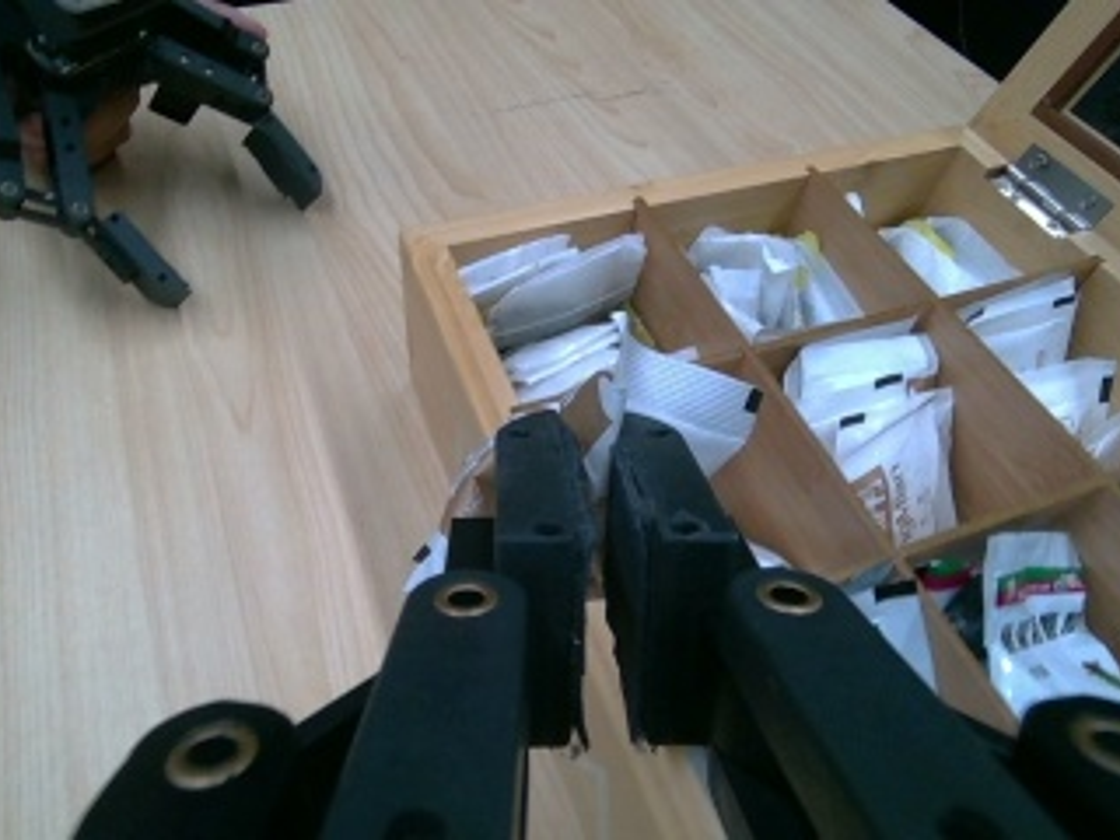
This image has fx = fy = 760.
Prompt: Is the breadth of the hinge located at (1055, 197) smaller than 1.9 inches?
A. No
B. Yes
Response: B

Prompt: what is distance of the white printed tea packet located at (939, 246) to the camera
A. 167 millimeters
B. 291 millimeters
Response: B

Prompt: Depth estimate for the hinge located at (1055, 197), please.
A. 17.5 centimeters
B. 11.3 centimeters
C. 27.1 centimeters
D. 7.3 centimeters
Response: C

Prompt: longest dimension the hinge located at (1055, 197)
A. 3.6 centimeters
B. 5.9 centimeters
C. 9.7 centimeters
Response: A

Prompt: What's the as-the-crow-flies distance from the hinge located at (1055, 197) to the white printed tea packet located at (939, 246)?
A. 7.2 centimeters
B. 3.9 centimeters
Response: B

